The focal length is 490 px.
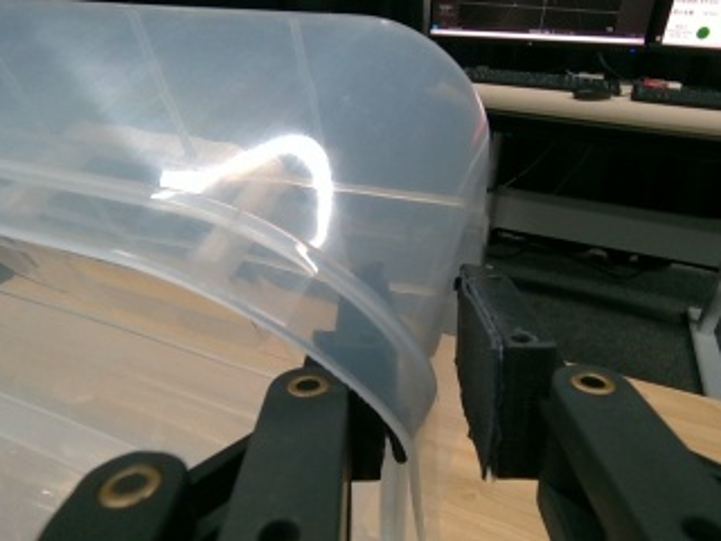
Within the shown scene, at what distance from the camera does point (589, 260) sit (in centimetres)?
200.8

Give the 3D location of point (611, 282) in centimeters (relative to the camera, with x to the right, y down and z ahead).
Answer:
(97.7, 4.8, 185.5)

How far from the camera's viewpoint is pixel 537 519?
32.5 centimetres

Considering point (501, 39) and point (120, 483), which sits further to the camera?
point (501, 39)

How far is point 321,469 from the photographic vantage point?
0.180ft

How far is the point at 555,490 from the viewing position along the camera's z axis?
0.225 ft

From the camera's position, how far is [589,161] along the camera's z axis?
1.751m

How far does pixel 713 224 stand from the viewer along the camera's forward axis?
1.417 m

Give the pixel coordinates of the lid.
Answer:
(244, 226)

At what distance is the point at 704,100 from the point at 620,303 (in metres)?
0.809

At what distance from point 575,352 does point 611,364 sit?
0.107 m

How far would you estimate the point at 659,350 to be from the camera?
151.5 centimetres

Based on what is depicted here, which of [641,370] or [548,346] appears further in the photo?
[641,370]

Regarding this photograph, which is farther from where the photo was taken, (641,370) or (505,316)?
(641,370)

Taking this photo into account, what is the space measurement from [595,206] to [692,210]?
47.1cm

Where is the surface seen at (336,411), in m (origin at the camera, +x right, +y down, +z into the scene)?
(-0.003, 0.019, 0.065)

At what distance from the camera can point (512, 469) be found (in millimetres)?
74

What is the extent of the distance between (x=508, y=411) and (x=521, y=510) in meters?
0.312
